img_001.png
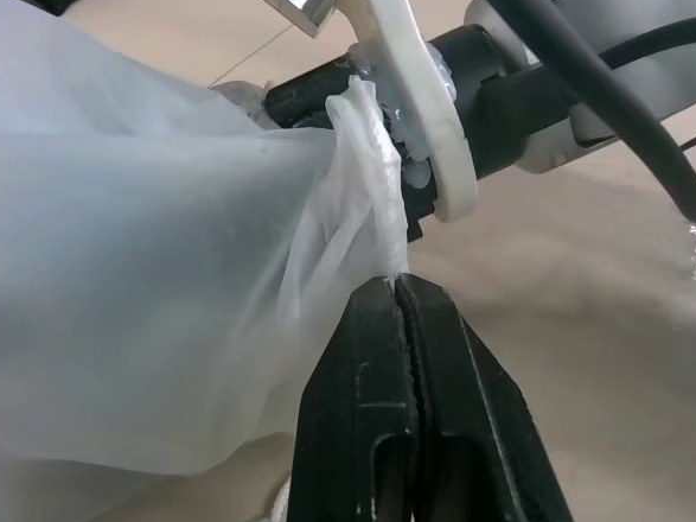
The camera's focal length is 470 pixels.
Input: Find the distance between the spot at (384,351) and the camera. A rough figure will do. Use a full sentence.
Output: Seen from the camera, the spot at (384,351) lies at a depth of 68 mm.
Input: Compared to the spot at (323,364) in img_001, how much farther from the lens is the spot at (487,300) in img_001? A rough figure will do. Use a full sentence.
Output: With the spot at (323,364) in img_001 set to zero depth, the spot at (487,300) in img_001 sits at 119 mm.
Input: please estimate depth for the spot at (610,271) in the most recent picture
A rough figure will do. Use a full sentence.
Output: The scene depth at the spot at (610,271) in the most recent picture is 204 mm.
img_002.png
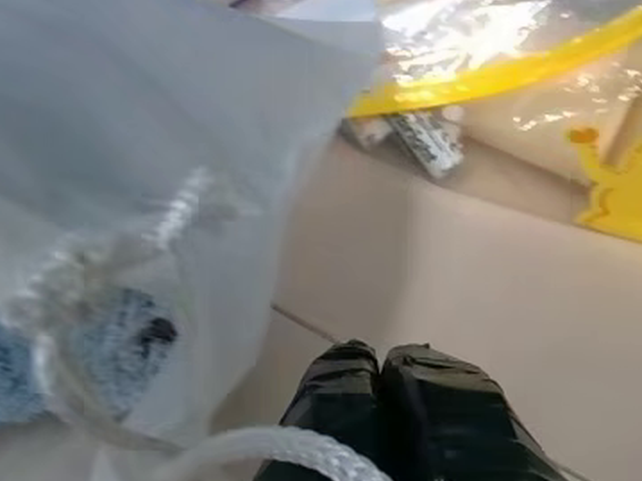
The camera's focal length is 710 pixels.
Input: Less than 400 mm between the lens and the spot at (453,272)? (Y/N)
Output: Y
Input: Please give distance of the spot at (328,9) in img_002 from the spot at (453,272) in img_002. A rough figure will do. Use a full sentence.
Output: From the spot at (328,9) in img_002 to the spot at (453,272) in img_002 it is 97 mm.
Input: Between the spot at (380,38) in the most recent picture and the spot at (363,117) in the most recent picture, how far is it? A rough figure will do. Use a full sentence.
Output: Taking depth into account, the spot at (363,117) in the most recent picture and the spot at (380,38) in the most recent picture are 30 mm apart.
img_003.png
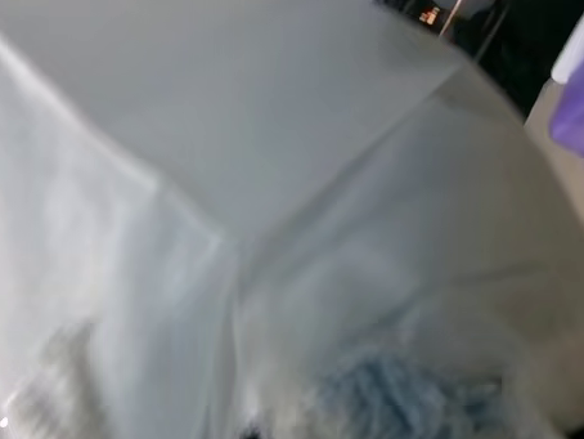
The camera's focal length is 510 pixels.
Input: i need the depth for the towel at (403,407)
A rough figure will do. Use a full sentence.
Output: The scene depth at the towel at (403,407) is 47 mm.
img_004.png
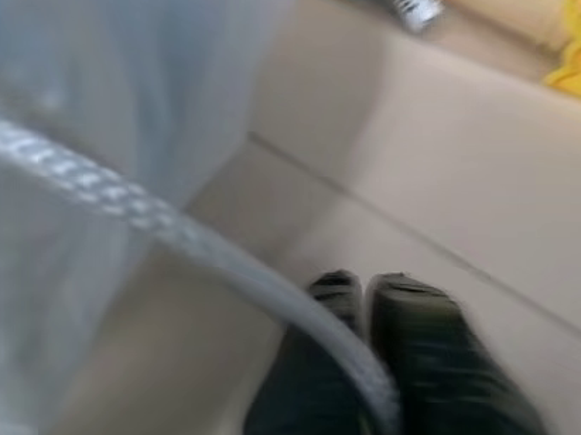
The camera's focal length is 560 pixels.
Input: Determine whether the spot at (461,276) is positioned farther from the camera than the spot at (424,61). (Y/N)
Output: N
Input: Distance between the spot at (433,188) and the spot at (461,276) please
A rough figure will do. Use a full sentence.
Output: The actual distance between the spot at (433,188) and the spot at (461,276) is close to 31 mm.
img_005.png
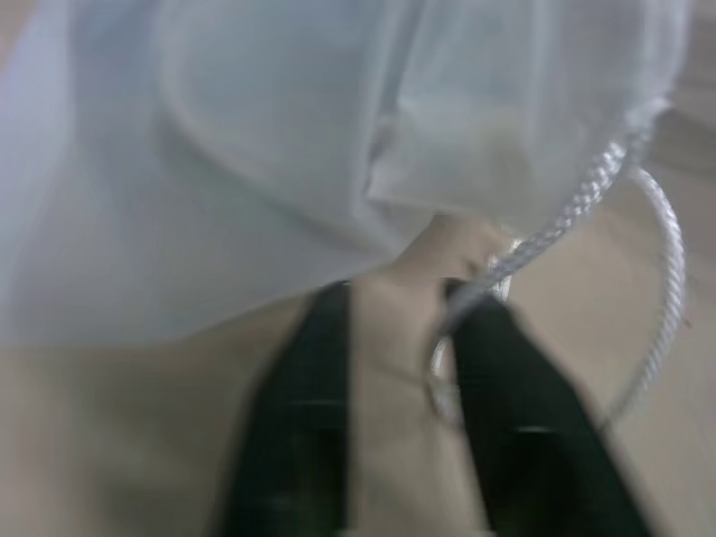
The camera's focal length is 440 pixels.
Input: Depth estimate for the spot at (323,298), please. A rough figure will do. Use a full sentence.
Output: The distance from the camera to the spot at (323,298) is 85 mm.
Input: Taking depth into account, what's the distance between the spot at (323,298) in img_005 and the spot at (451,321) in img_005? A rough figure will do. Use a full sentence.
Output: Measured point to point, the spot at (323,298) in img_005 and the spot at (451,321) in img_005 are 24 mm apart.
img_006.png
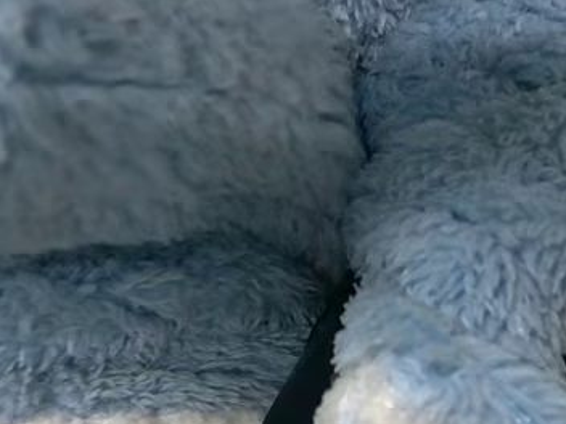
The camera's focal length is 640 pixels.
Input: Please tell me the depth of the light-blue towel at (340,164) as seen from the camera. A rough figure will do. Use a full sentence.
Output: The camera is separated from the light-blue towel at (340,164) by 76 mm.
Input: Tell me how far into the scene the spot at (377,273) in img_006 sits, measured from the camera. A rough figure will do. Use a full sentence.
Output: The spot at (377,273) in img_006 is at a depth of 62 mm.
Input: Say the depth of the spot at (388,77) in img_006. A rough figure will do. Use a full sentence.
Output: From the lens, the spot at (388,77) in img_006 is about 75 mm away.
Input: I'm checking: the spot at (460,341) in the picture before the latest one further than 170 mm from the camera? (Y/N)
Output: N
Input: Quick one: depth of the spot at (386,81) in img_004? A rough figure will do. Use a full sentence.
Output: The spot at (386,81) in img_004 appears at a camera distance of 191 mm.
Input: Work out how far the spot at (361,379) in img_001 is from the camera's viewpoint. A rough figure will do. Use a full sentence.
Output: From where the picture was taken, the spot at (361,379) in img_001 is about 64 mm away.
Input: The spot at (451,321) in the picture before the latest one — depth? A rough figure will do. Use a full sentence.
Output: The distance between the camera and the spot at (451,321) in the picture before the latest one comes out to 83 mm.
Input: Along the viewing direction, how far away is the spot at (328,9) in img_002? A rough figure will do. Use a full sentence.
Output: In camera coordinates, the spot at (328,9) in img_002 has a depth of 243 mm.
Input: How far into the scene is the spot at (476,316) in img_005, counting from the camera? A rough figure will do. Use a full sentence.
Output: The spot at (476,316) in img_005 has a depth from the camera of 81 mm.
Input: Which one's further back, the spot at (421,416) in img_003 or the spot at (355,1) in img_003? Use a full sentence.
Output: Of the spot at (421,416) in img_003 and the spot at (355,1) in img_003, the one with the larger depth is the spot at (355,1) in img_003.
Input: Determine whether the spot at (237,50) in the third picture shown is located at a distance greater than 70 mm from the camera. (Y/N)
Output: Y
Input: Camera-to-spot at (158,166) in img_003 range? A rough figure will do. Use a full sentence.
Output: The camera is separated from the spot at (158,166) in img_003 by 72 mm.
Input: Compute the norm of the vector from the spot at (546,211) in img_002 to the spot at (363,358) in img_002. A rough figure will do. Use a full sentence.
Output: The Euclidean distance from the spot at (546,211) in img_002 to the spot at (363,358) in img_002 measures 194 mm.
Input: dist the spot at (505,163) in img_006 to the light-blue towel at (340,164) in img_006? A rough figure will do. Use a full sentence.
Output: The straight-line distance between the spot at (505,163) in img_006 and the light-blue towel at (340,164) in img_006 is 22 mm.
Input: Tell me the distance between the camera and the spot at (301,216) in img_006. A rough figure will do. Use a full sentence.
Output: Along the camera's viewing axis, the spot at (301,216) in img_006 is 80 mm out.
